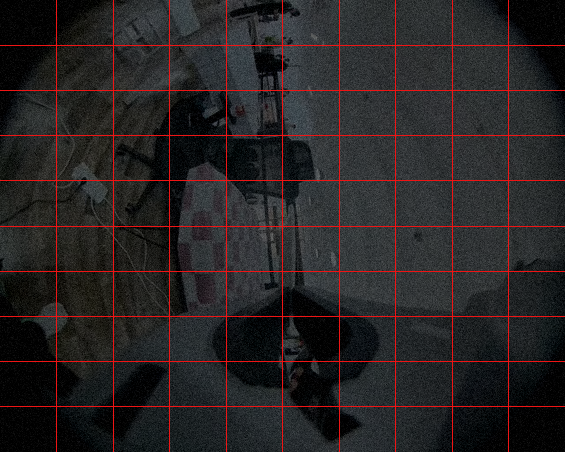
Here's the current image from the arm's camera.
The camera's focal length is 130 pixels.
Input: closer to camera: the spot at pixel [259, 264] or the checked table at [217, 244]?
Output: The nearer one is the checked table at [217, 244].
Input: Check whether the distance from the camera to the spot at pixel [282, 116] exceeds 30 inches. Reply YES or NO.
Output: YES
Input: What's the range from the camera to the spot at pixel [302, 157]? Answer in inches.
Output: Approximately 39.5 inches.
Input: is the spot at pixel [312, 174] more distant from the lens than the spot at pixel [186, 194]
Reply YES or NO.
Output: YES
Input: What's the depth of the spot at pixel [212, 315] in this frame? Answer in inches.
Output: The camera is 2.5 inches from the spot at pixel [212, 315].
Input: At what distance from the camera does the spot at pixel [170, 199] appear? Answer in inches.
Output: Close to 38.3 inches.
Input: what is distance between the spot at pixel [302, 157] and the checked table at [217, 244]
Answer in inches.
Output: Around 36.2 inches, point to point.
